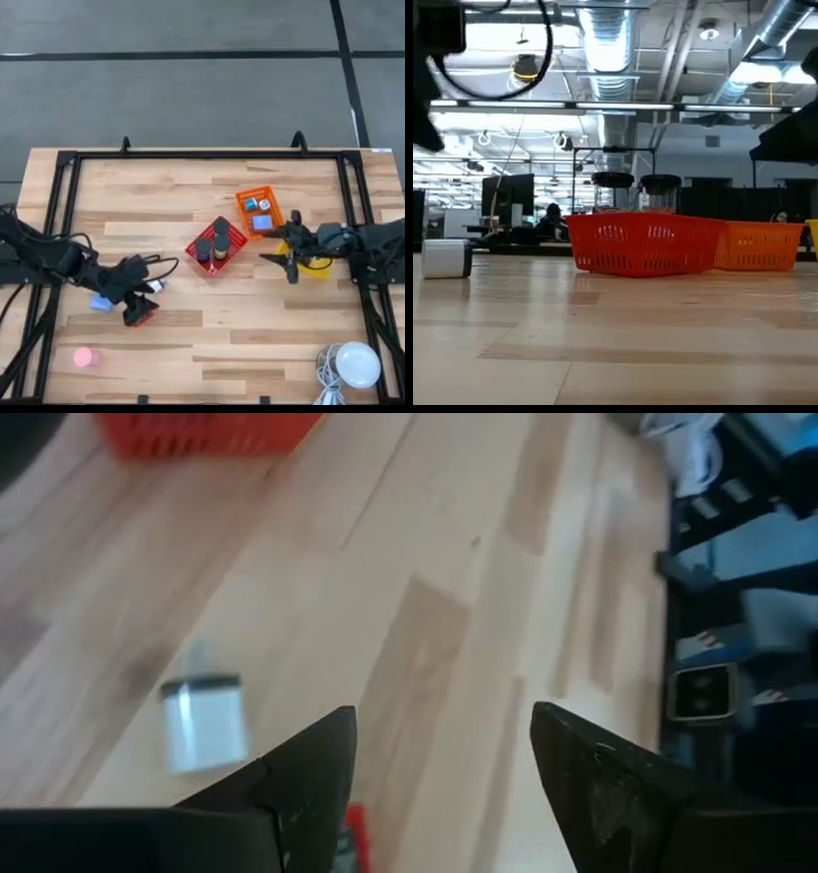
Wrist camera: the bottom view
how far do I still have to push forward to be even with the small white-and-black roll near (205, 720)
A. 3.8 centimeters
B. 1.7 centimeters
A. 3.8 centimeters
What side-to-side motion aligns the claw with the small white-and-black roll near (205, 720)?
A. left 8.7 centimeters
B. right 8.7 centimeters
A. left 8.7 centimeters
